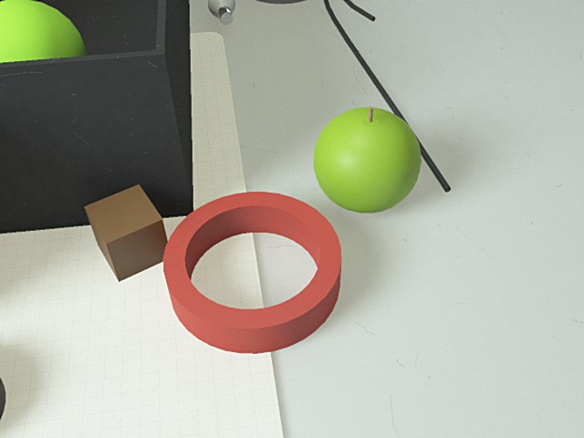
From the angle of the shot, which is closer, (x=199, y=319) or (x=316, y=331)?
(x=199, y=319)

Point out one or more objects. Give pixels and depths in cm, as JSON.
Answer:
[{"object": "block", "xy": [128, 232], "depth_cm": 37.1}]

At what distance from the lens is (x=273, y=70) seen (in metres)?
0.541

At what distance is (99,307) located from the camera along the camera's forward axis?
378 millimetres

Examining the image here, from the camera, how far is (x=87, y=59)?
1.106ft

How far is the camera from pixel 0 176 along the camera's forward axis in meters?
0.385

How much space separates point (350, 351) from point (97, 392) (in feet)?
0.442

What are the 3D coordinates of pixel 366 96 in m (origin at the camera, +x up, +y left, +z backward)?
(0.096, -0.058, -0.515)

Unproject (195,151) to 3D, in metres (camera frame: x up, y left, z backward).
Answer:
(0.048, 0.068, -0.469)

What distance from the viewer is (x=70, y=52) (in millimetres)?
400

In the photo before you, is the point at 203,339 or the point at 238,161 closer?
the point at 203,339

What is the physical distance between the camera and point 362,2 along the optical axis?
61.5 cm

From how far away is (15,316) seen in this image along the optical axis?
37.5 centimetres

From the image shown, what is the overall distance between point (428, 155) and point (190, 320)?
8.19 inches

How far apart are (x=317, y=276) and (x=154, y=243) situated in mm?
99

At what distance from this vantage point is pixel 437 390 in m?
0.341

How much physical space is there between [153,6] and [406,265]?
36.1 cm

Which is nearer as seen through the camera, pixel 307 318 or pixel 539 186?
pixel 307 318
